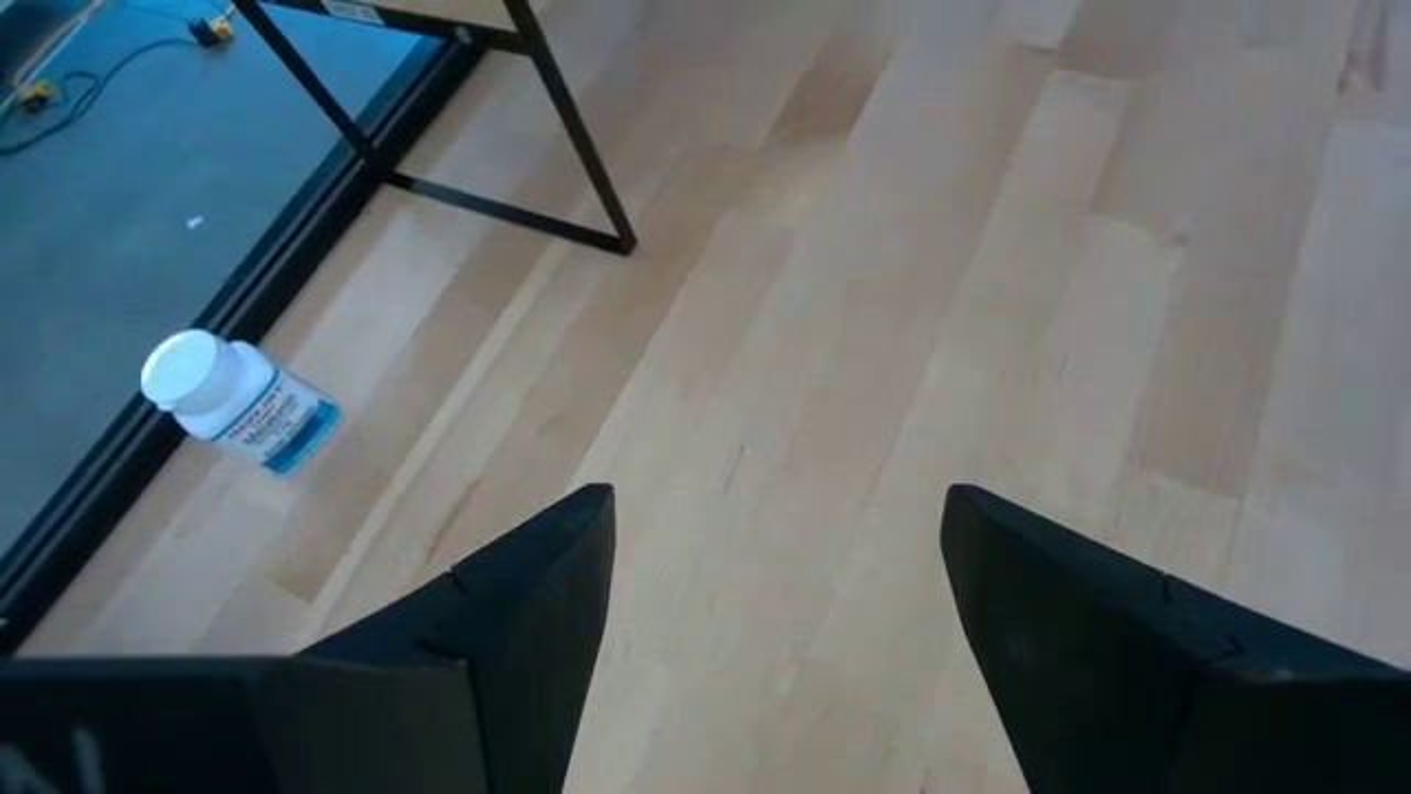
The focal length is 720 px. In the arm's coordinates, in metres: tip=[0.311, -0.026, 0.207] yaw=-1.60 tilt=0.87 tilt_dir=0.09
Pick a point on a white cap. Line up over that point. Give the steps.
White cap: at (192, 362)
Spot straight below the gripper: (810, 705)
Offset right in the image ≈ -0.281 m
Offset up in the image ≈ 0.147 m
Image right, in the arm's axes = (cos(yaw), sin(yaw)) = (cos(-1.60), sin(-1.60)) = (-0.029, -1.000)
Image up, in the arm's axes = (-sin(yaw), cos(yaw)) = (1.000, -0.029)
Move = offset right × image right + offset up × image up = -0.281 × (-0.029, -1.000) + 0.147 × (1.000, -0.029) = (0.155, 0.277) m
Goal = tip + move = (0.311, -0.026) + (0.155, 0.277) = (0.466, 0.251) m
Distance to move = √(0.155² + 0.277²) = 0.317 m
Lined up before the move (within 0.02 m)? 0.317 ≥ 0.02, so no
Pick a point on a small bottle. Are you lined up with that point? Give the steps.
Small bottle: at (232, 398)
Spot straight below the gripper: (810, 705)
Offset right in the image ≈ -0.271 m
Offset up in the image ≈ 0.137 m
Image right, in the arm's axes = (cos(yaw), sin(yaw)) = (cos(-1.60), sin(-1.60)) = (-0.029, -1.000)
Image up, in the arm's axes = (-sin(yaw), cos(yaw)) = (1.000, -0.029)
Move = offset right × image right + offset up × image up = -0.271 × (-0.029, -1.000) + 0.137 × (1.000, -0.029) = (0.145, 0.267) m
Goal = tip + move = (0.311, -0.026) + (0.145, 0.267) = (0.456, 0.241) m
Distance to move = √(0.145² + 0.267²) = 0.304 m
Lined up (within 0.02 m)? 0.304 ≥ 0.02, so no
